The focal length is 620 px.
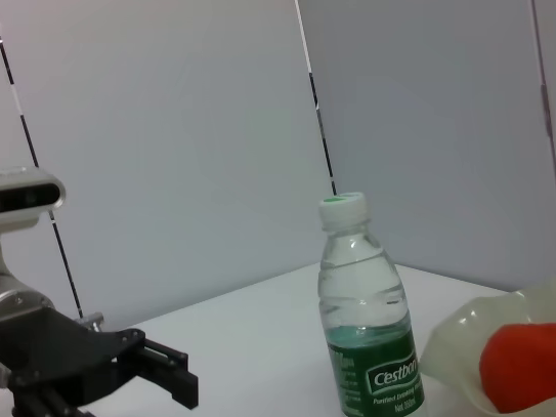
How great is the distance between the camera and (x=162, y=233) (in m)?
0.868

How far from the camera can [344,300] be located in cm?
40.6

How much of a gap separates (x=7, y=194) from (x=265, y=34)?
0.579 meters

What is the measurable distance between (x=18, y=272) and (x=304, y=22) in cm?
52.2

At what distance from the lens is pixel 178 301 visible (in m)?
0.885

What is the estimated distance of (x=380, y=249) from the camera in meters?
0.417

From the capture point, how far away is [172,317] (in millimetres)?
839

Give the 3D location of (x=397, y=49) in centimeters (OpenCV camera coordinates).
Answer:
(14.0, -18.5, 73.6)

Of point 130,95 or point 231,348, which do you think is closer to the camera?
point 231,348

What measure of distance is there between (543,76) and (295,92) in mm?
411

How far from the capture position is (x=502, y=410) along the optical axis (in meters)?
0.417

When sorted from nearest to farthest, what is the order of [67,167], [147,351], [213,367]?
[147,351] < [213,367] < [67,167]

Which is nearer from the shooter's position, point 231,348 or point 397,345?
point 397,345

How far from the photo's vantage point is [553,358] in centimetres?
39.3

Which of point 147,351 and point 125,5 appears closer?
point 147,351

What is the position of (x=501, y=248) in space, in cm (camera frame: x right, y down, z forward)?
(23.9, 4.3, 67.4)

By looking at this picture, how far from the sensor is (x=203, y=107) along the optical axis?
2.857 ft

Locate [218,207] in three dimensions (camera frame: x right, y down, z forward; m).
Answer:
(-0.086, -0.002, 0.892)

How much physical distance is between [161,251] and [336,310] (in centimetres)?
50.3

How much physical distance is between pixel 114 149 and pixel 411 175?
0.392m

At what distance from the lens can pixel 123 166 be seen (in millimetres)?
841

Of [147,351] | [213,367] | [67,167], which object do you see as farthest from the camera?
[67,167]

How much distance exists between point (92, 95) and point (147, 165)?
11.5 cm
